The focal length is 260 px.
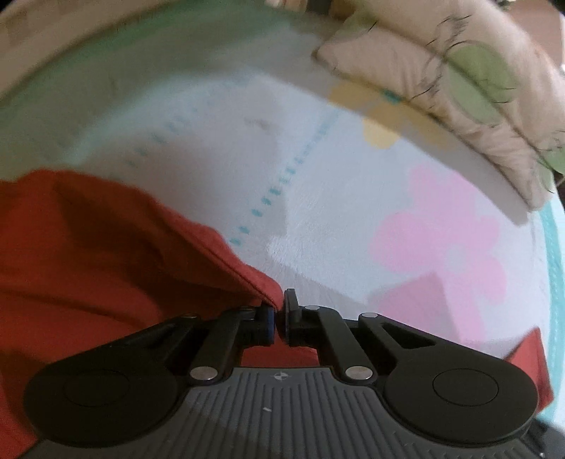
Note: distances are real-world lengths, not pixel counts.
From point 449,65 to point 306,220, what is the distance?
1.219 ft

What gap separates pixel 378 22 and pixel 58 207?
1.748 ft

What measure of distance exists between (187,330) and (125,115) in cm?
33.0

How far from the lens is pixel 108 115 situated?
0.910 feet

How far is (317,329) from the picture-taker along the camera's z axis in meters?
0.10

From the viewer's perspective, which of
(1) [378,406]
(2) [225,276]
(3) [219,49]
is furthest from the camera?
(3) [219,49]

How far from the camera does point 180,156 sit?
267 mm

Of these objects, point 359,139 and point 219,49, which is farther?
point 219,49

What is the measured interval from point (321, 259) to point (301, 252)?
20 millimetres

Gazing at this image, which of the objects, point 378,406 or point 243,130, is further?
point 243,130

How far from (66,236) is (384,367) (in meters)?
0.25

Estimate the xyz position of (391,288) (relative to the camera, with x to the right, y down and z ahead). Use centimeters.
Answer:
(10.7, 5.0, 24.3)

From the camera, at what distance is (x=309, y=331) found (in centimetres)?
10.0

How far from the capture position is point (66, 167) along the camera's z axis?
0.760 ft

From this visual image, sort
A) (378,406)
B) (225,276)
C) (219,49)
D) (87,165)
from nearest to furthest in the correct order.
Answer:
1. (378,406)
2. (225,276)
3. (87,165)
4. (219,49)

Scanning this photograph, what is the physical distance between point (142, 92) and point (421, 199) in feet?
1.37

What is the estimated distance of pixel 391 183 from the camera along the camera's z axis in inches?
12.08

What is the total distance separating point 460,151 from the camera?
0.39 metres

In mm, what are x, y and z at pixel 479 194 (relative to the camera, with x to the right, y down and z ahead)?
(320, -70, 344)

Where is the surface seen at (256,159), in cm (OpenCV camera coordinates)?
(-2.9, -8.7, 28.4)

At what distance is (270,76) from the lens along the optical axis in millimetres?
370

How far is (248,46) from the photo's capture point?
16.32 inches

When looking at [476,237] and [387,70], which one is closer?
[476,237]
